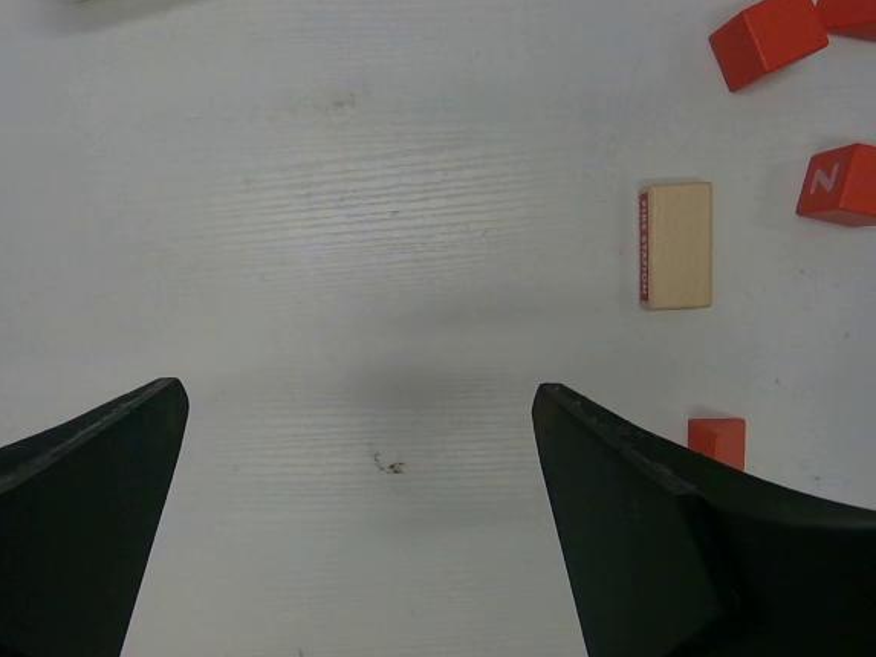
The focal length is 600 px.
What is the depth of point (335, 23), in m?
0.29
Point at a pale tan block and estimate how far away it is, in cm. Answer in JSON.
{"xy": [673, 210], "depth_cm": 27.7}
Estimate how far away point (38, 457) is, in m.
0.09
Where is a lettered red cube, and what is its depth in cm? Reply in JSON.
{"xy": [778, 32], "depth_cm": 25.1}
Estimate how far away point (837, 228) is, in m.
0.28
